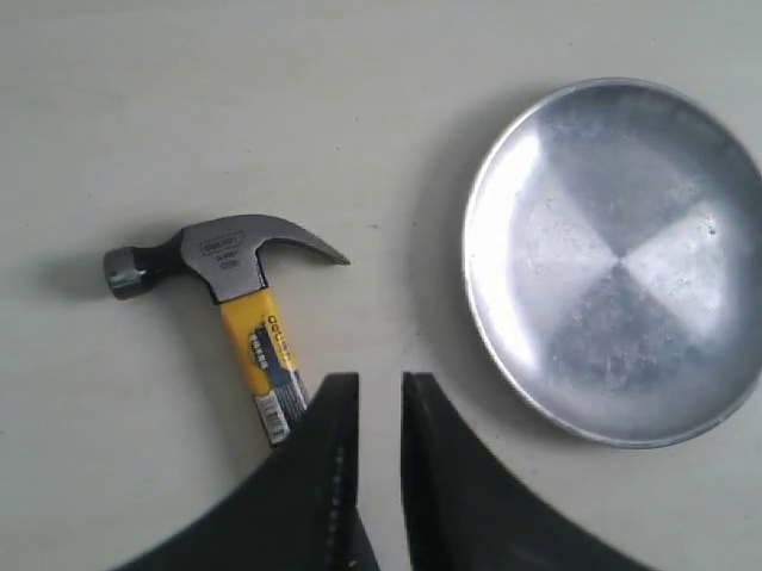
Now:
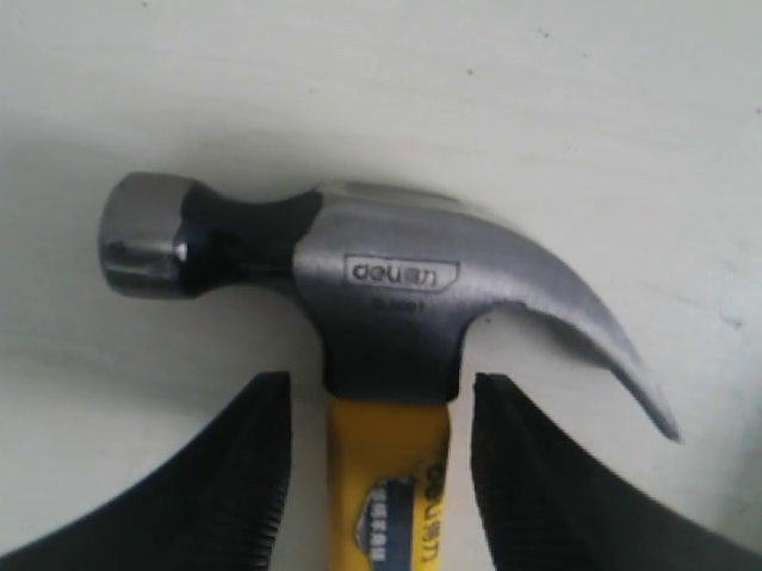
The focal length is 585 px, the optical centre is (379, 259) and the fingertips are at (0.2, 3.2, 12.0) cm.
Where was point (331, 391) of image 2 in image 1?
[217, 301]
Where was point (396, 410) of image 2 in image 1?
[245, 298]
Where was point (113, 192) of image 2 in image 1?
[104, 260]
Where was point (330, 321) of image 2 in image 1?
[204, 272]
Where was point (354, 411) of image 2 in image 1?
[229, 306]
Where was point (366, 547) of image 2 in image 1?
[258, 364]
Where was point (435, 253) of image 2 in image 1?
[231, 231]
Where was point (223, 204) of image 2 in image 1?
[146, 250]
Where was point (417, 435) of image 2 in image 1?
[258, 305]
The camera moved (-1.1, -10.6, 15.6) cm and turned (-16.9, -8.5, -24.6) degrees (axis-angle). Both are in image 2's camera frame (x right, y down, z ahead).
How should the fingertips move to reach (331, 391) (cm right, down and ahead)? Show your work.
Match in image 1: (217, 301)
Lens distortion: small
Without the rotation = (217, 301) rotated by (16.9, 8.5, 24.6) degrees = (335, 78)
Shift in y = 78 - 391 = -313 px
Pixels from centre = 78 - 259 = -181 px
Depth = (focal length * move down - pixels from centre * move ahead) / shift = (585 * (-10.6) - (-181) * 15.6) / (-313) = (-6201 - (-2823.6)) / (-313) = -3377.4 / (-313) = 10.8 cm
Right of the camera = (x - centre x) * depth / focal length = (331 - 379) * 10.8 / 585 = -0.9 cm
Down from the camera = (y - centre y) * depth / focal length = (391 - 259) * 10.8 / 585 = 2.4 cm
Offset = (right, down, depth) - fingertips = (-0.9, 2.4, 10.8) - (0.2, 3.2, 12.0) = (-1.1, -0.8, -1.2) cm
Between the fingers? maybe
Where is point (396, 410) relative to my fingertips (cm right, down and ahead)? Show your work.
Match in image 1: (245, 298)
Lens distortion: small
Without the rotation = (245, 298) rotated by (16.9, 8.5, 24.6) degrees = (362, 87)
Shift in y = 87 - 410 = -323 px
Pixels from centre = 87 - 259 = -172 px
Depth = (focal length * move down - pixels from centre * move ahead) / shift = (585 * (-10.6) - (-172) * 15.6) / (-323) = (-6201 - (-2683.2)) / (-323) = -3517.8 / (-323) = 10.9 cm
Right of the camera = (x - centre x) * depth / focal length = (396 - 379) * 10.9 / 585 = 0.3 cm
Down from the camera = (y - centre y) * depth / focal length = (410 - 259) * 10.9 / 585 = 2.8 cm
Offset = (right, down, depth) - fingertips = (0.3, 2.8, 10.9) - (0.2, 3.2, 12.0) = (0.1, -0.4, -1.1) cm
Between the fingers? yes
